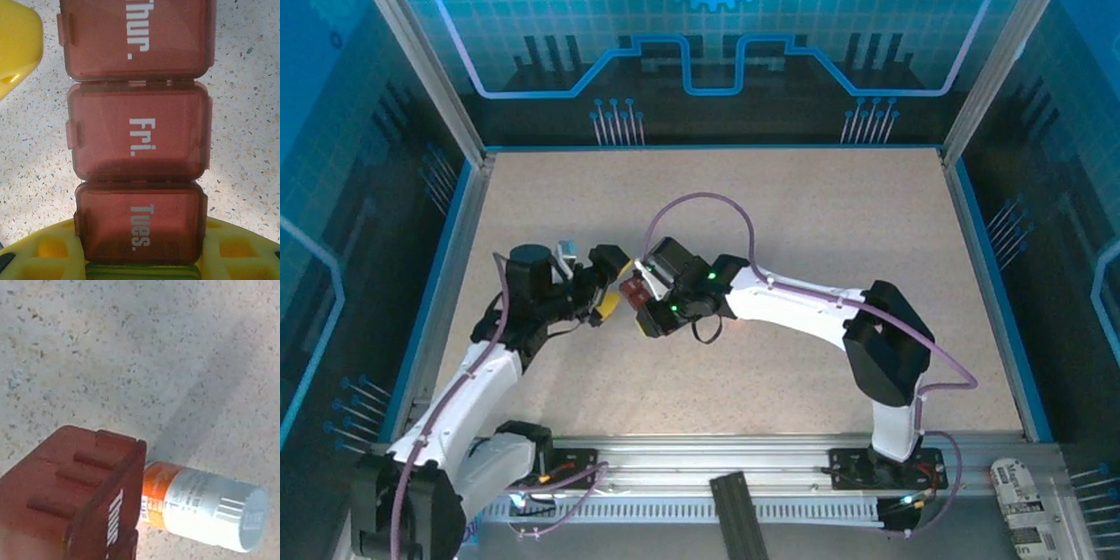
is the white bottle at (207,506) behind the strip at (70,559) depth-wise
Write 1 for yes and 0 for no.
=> 1
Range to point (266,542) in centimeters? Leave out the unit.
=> 53.8
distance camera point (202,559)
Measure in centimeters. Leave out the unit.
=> 43.3
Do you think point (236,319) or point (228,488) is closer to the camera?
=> point (228,488)
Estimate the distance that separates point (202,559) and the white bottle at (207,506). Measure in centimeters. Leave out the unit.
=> 14.8
